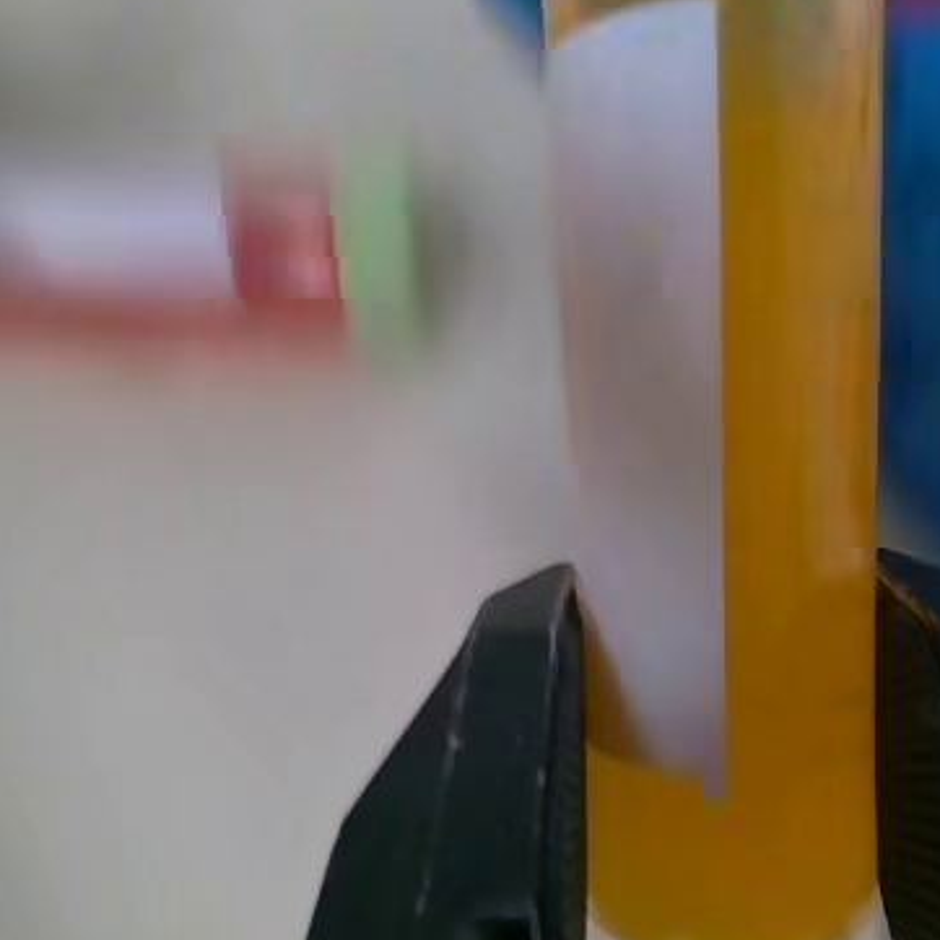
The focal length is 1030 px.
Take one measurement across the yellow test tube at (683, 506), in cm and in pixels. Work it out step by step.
True size ≈ 2.3 cm
Edge pixels: (580, 506), (873, 506)
Size in the image = 873 - 580 = 293 px
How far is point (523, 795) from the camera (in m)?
0.063
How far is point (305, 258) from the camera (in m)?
0.170
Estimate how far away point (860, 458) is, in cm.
7.8
